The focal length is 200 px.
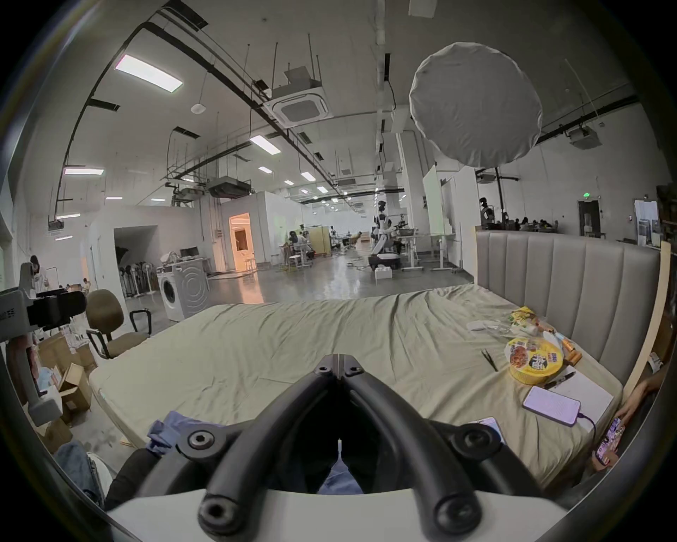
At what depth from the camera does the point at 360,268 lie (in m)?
5.029

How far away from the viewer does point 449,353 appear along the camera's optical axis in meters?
0.540

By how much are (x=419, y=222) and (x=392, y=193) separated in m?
2.512

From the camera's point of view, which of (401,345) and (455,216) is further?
(455,216)

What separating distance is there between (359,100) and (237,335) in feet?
22.945

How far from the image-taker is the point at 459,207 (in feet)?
9.800

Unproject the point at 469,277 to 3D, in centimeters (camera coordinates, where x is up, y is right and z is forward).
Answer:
(-10.7, 219.0, 290.3)

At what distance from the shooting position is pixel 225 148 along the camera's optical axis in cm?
604.4

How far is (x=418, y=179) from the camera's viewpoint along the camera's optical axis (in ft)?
18.190

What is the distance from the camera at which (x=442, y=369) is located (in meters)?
0.481

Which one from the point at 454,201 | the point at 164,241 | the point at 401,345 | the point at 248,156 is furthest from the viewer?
the point at 248,156

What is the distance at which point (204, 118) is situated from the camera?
4074mm

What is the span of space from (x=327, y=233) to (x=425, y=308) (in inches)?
284.06

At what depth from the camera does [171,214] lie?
5.702m

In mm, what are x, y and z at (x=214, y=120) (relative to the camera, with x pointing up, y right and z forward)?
(4787, -3942, 4353)

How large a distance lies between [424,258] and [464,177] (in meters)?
2.824

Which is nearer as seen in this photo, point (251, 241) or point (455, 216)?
point (455, 216)

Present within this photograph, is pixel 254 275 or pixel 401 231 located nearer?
pixel 401 231

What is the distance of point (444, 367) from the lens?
1.600ft

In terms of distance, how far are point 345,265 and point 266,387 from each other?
5407 millimetres

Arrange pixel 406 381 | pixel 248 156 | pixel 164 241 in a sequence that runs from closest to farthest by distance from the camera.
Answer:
pixel 406 381
pixel 164 241
pixel 248 156

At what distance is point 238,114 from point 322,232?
5.356m

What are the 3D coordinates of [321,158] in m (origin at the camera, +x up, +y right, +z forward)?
(5.123, -0.815, 8.225)
